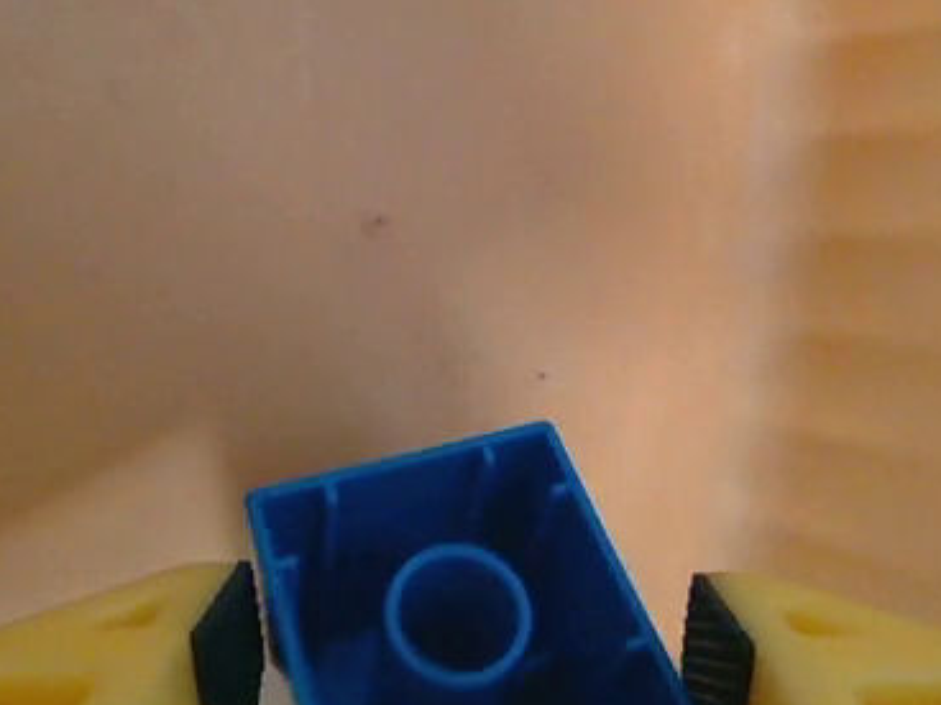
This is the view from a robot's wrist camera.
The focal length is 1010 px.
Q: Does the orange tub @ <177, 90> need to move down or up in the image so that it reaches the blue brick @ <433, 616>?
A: Down
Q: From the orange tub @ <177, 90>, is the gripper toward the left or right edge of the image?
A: Right
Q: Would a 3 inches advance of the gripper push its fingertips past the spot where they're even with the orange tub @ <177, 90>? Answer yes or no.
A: Yes
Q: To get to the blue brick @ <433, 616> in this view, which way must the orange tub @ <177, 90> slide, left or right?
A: Right
